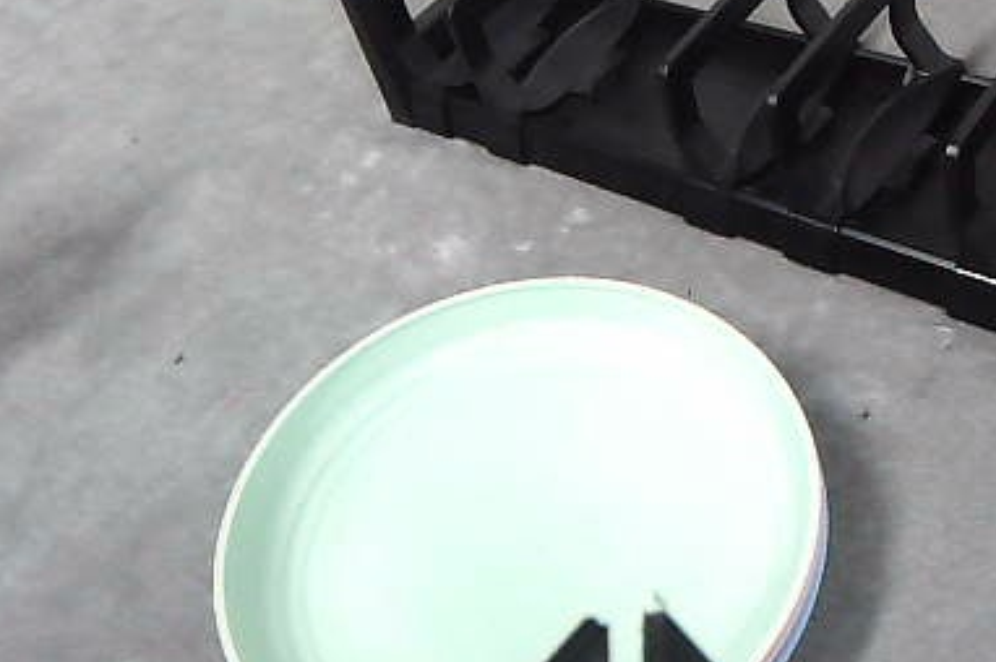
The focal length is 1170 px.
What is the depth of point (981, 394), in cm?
42.5
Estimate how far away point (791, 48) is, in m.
0.539
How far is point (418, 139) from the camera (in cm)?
58.8
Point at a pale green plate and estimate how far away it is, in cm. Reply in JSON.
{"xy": [533, 457], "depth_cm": 43.6}
